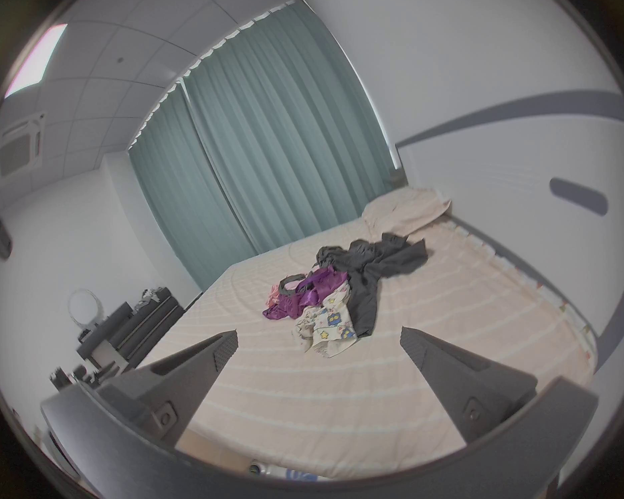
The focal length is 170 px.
sensor-to-spot at column 440, row 266 distance: 1.7 feet
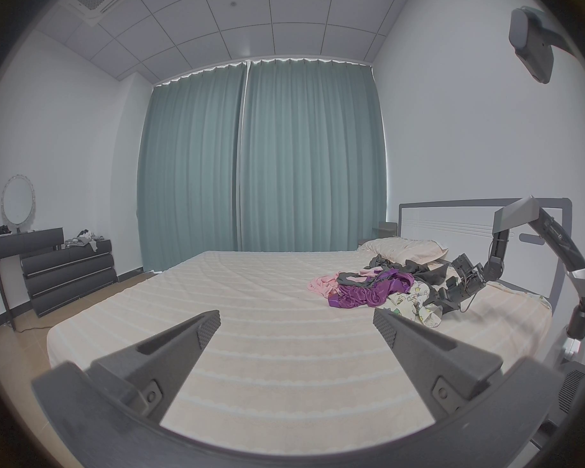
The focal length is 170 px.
sensor-to-spot at column 209, row 162 distance: 5.8 feet
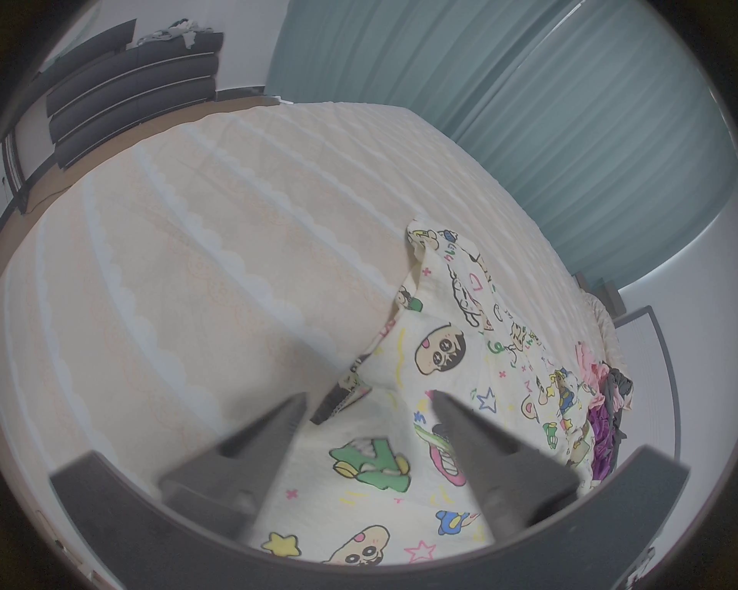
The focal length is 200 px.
sensor-to-spot at column 317, row 370 distance: 0.4 feet
